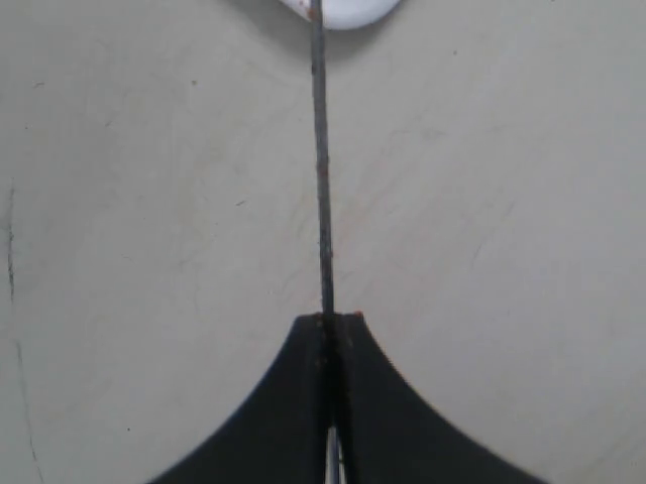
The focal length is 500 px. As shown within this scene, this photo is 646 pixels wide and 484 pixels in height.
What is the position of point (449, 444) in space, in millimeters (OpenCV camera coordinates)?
(17, 30, 66)

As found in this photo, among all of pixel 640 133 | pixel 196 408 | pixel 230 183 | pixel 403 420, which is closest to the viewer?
pixel 403 420

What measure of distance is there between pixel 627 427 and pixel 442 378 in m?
0.082

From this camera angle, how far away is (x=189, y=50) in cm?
25.0

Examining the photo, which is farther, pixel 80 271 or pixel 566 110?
pixel 80 271

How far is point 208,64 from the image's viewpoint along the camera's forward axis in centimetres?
24.8

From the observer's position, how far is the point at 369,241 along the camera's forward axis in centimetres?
24.1

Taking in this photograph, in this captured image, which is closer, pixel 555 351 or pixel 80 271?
pixel 555 351

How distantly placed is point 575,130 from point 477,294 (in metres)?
0.084

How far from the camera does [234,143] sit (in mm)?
251

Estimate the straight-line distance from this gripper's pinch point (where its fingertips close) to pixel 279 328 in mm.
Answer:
143

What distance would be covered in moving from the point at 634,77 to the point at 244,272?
197 mm

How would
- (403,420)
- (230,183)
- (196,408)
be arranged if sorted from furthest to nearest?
1. (196,408)
2. (230,183)
3. (403,420)

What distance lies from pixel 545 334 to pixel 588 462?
6.3 cm

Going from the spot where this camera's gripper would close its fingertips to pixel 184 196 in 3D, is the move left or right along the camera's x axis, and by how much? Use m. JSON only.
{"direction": "left", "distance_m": 0.073}

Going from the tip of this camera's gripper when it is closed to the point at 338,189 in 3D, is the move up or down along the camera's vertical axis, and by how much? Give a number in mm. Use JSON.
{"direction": "up", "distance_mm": 47}

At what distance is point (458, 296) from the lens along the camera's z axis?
23.5 cm

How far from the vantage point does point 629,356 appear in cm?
22.1

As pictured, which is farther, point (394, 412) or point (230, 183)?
point (230, 183)

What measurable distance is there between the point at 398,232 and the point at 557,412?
0.361 feet

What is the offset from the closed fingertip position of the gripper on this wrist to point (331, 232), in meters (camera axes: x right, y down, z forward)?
(0.003, -0.026, 0.125)

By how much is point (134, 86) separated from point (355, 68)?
116mm

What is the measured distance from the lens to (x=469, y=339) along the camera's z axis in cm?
23.6

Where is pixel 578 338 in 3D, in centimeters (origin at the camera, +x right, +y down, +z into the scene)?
(11.6, 5.3, 22.5)

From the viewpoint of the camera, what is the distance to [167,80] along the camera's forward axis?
25.5cm

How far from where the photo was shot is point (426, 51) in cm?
22.4

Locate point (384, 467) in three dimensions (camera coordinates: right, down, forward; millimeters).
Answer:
(8, 30, 61)
